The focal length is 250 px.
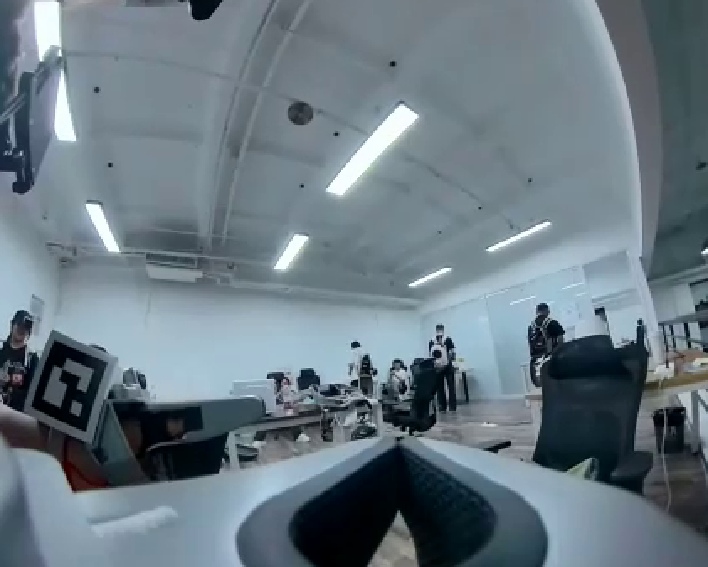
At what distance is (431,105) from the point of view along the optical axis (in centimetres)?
253.7

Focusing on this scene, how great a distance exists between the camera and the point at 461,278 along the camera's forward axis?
5.904 metres

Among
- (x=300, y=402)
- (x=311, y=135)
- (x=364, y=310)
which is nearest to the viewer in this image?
(x=300, y=402)

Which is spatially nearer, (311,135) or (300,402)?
(300,402)

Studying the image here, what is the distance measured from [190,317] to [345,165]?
13.279 feet

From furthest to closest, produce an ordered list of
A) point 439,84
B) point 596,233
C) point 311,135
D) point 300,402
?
point 596,233 > point 311,135 > point 439,84 > point 300,402

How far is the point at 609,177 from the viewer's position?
299.6 cm

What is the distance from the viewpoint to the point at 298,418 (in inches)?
63.76

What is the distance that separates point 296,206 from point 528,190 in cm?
403.7

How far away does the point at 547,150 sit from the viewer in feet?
9.534

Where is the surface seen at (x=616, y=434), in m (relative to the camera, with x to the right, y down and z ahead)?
(0.922, 0.527, 0.511)

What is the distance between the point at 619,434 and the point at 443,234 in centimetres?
533.0

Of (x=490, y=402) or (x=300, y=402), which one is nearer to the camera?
(x=300, y=402)

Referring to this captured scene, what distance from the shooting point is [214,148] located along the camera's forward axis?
2589 mm

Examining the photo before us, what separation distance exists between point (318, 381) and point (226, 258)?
2.960m

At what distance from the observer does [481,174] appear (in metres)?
3.586

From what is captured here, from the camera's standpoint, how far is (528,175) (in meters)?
3.480

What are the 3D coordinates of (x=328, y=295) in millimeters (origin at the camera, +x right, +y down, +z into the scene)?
(-566, 257, 5703)

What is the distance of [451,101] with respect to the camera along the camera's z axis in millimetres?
2464

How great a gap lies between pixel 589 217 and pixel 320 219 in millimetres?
5060

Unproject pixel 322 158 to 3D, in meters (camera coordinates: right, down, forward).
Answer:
(-0.448, -1.631, 3.257)

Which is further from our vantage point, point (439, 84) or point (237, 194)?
point (237, 194)

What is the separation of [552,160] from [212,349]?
6.615 meters
